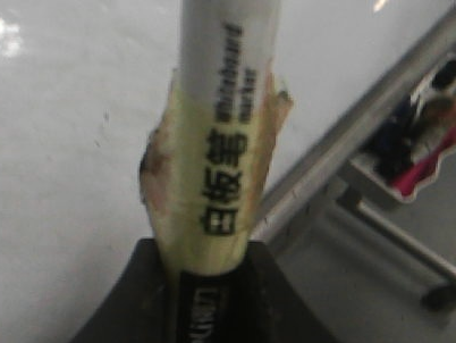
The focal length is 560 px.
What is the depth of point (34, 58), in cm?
17.2
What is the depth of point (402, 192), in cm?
44.4
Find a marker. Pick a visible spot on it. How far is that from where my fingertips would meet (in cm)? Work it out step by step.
Where the fingertips would meet: pixel (200, 281), depth ≈ 11.6 cm
Marker: pixel (205, 162), depth ≈ 8.0 cm
Ahead = object depth - fingertip depth = 8.0 - 11.6 = -3.6 cm
Right of the fingertips ≈ 0.1 cm
Down from the fingertips ≈ -2.7 cm
Straight-line distance = sqrt(ahead^2 + right^2 + down^2) = sqrt((-3.6)^2 + 0.1^2 + (-2.7)^2) = 4.5 cm
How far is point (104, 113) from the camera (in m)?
0.18
